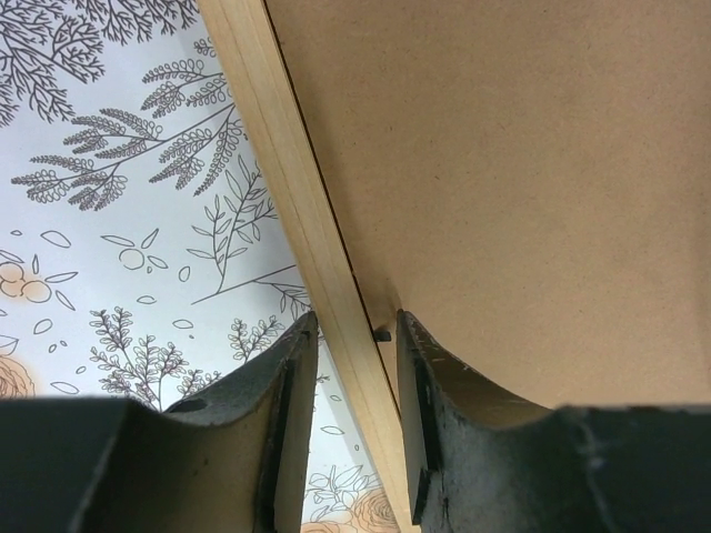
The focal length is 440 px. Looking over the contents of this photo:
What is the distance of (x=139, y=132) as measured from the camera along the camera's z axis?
0.428ft

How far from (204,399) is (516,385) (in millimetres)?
132

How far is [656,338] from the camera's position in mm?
167

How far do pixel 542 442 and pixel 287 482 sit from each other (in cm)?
6.0

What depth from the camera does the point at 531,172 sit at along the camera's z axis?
5.36 inches

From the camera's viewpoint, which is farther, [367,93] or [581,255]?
[581,255]

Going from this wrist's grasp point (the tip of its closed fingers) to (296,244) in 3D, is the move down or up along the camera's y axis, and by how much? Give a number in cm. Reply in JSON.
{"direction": "up", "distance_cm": 2.7}

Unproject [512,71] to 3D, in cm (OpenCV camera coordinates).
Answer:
(4.3, -5.6, 12.3)

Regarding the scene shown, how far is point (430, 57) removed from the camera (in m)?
0.121

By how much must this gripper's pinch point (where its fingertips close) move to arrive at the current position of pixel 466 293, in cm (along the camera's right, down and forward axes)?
(3.8, -1.1, 0.4)

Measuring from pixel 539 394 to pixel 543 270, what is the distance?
0.056 metres

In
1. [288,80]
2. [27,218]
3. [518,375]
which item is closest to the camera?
[288,80]

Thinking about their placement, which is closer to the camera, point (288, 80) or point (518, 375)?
point (288, 80)

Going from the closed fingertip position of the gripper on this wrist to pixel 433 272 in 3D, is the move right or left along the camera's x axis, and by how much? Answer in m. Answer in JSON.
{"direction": "right", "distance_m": 0.026}

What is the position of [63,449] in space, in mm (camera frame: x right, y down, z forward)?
(-22, 13, 32)

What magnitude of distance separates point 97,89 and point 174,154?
27mm

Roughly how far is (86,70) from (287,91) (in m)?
0.059

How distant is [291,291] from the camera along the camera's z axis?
15.6cm

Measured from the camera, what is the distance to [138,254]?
14.7cm

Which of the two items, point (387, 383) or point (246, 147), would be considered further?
point (387, 383)

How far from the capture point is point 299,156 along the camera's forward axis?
12.4cm

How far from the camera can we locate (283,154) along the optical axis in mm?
123

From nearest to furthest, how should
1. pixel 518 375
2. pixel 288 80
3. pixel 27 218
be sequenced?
1. pixel 288 80
2. pixel 27 218
3. pixel 518 375

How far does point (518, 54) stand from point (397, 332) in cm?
9.0

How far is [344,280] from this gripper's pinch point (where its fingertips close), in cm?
1.8

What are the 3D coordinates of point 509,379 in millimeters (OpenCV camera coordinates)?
(57, 44, 170)

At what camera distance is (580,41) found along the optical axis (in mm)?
121
